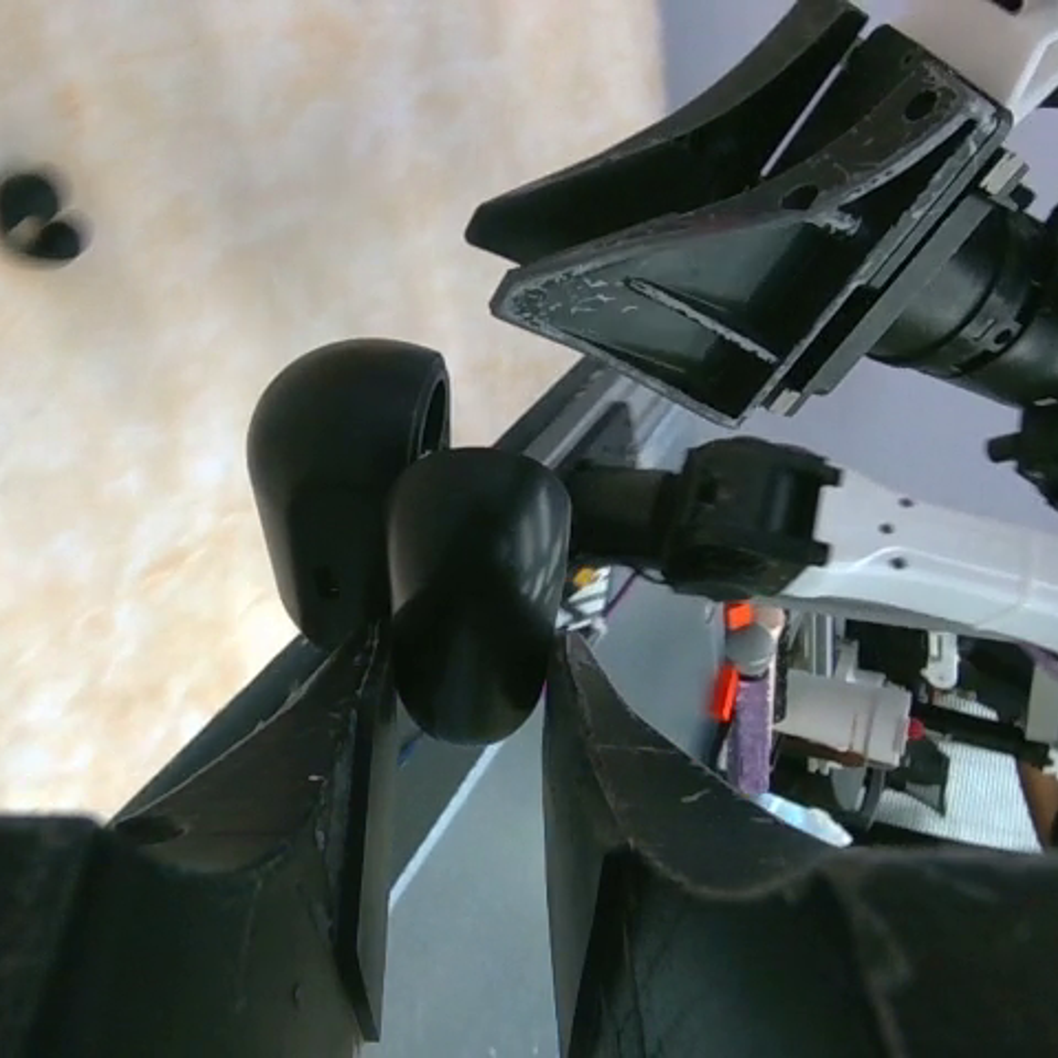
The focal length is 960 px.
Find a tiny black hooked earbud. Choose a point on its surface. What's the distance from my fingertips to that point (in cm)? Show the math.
Where the fingertips would meet: at (465, 653), depth ≈ 14.9 cm
Tiny black hooked earbud: at (42, 236), depth ≈ 26.7 cm
Forward = object depth - fingertip depth = 26.7 - 14.9 = 11.8 cm
Right of the fingertips ≈ -11.9 cm
Down from the fingertips ≈ -10.2 cm
Distance = √(forward² + right² + down²) = √(11.8² + (-11.9)² + (-10.2)²) = 19.6 cm
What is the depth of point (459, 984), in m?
0.54
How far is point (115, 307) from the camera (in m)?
0.30
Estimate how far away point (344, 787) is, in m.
0.09
